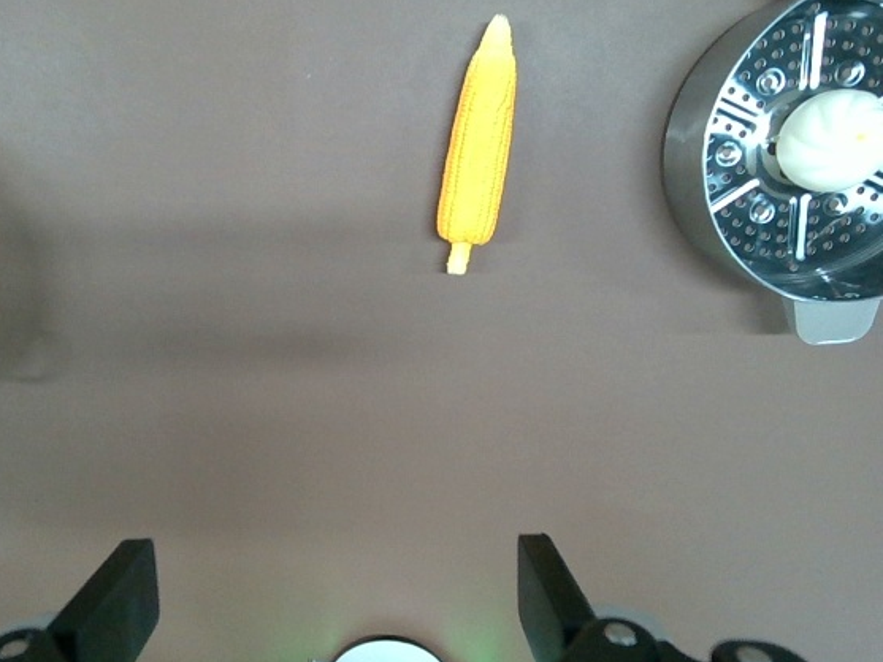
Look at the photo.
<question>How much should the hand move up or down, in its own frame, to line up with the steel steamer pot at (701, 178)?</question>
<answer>131 mm up.</answer>
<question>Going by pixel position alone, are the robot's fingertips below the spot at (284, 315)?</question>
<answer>Yes.</answer>
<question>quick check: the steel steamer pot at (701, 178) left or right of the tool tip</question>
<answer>Right.</answer>
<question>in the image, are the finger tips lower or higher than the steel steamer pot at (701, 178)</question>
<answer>Lower.</answer>
